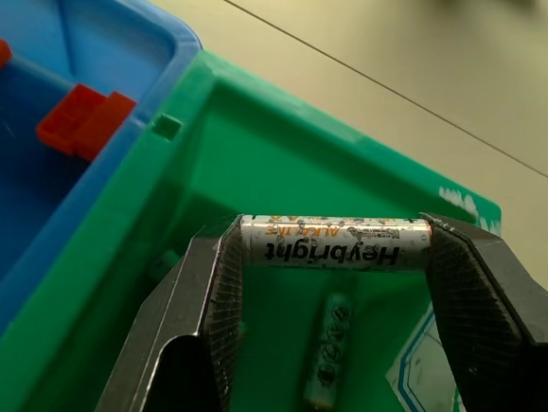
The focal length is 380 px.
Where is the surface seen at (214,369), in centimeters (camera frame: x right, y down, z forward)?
(-1.0, 2.7, 6.2)

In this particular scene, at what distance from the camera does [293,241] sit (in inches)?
3.82

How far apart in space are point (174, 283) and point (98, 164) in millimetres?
60

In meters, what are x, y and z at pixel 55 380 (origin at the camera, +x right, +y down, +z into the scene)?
(-0.053, 0.042, 0.089)

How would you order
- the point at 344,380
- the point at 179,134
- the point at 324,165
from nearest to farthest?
the point at 179,134, the point at 324,165, the point at 344,380

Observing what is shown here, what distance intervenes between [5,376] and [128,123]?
0.249 feet

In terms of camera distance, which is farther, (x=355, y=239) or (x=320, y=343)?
(x=320, y=343)

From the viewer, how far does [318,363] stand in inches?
6.46

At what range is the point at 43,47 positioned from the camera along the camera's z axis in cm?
16.8

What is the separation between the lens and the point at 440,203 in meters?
0.133

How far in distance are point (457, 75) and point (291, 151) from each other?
222 millimetres

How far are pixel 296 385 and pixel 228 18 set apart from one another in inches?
8.14

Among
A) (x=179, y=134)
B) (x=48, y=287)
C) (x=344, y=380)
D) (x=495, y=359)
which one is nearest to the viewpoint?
(x=495, y=359)

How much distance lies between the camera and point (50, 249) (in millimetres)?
95

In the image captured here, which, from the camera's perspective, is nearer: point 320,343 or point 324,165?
point 324,165

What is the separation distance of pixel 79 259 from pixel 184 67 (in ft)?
0.257

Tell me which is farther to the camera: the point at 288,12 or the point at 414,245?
the point at 288,12

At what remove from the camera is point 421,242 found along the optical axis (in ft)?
0.310

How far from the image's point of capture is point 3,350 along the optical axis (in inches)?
3.08

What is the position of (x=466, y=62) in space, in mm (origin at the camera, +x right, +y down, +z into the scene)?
(155, -116, 298)

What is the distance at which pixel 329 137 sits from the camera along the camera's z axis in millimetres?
126

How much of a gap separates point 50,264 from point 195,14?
7.02 inches

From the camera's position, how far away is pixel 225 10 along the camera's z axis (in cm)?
22.8
